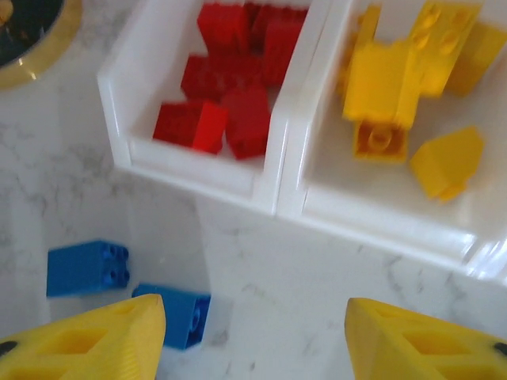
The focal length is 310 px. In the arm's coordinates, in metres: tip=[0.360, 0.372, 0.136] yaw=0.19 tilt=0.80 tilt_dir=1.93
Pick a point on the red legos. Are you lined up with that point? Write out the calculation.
Red legos: at (230, 87)
Going straight down, the gripper lands at: (286, 310)
Offset right in the picture ≈ -0.035 m
Offset up in the picture ≈ 0.156 m
Picture right, in the arm's axes = (cos(yaw), sin(yaw)) = (cos(0.19), sin(0.19)) = (0.982, 0.189)
Picture up, in the arm's axes = (-sin(yaw), cos(yaw)) = (-0.189, 0.982)
Move = offset right × picture right + offset up × picture up = -0.035 × (0.982, 0.189) + 0.156 × (-0.189, 0.982) = (-0.064, 0.147) m
Target = tip + move = (0.360, 0.372) + (-0.064, 0.147) = (0.296, 0.519) m
Distance to move = √((-0.064)² + 0.147²) = 0.160 m
Lined up (within 0.02 m)? 0.160 ≥ 0.02, so no
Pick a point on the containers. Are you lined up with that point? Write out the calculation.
Containers: at (289, 150)
Going straight down, the gripper lands at: (286, 310)
Offset right in the picture ≈ 0.009 m
Offset up in the picture ≈ 0.080 m
Picture right, in the arm's axes = (cos(yaw), sin(yaw)) = (cos(0.19), sin(0.19)) = (0.982, 0.189)
Picture up, in the arm's axes = (-sin(yaw), cos(yaw)) = (-0.189, 0.982)
Move = offset right × picture right + offset up × picture up = 0.009 × (0.982, 0.189) + 0.080 × (-0.189, 0.982) = (-0.006, 0.080) m
Target = tip + move = (0.360, 0.372) + (-0.006, 0.080) = (0.354, 0.452) m
Distance to move = √((-0.006)² + 0.080²) = 0.080 m
Lined up (within 0.02 m)? 0.080 ≥ 0.02, so no
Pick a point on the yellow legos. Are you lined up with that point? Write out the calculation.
Yellow legos: at (396, 75)
Going straight down, the gripper lands at: (286, 310)
Offset right in the picture ≈ 0.069 m
Offset up in the picture ≈ 0.120 m
Picture right, in the arm's axes = (cos(yaw), sin(yaw)) = (cos(0.19), sin(0.19)) = (0.982, 0.189)
Picture up, in the arm's axes = (-sin(yaw), cos(yaw)) = (-0.189, 0.982)
Move = offset right × picture right + offset up × picture up = 0.069 × (0.982, 0.189) + 0.120 × (-0.189, 0.982) = (0.045, 0.131) m
Target = tip + move = (0.360, 0.372) + (0.045, 0.131) = (0.405, 0.503) m
Distance to move = √(0.045² + 0.131²) = 0.139 m
Lined up (within 0.02 m)? 0.139 ≥ 0.02, so no
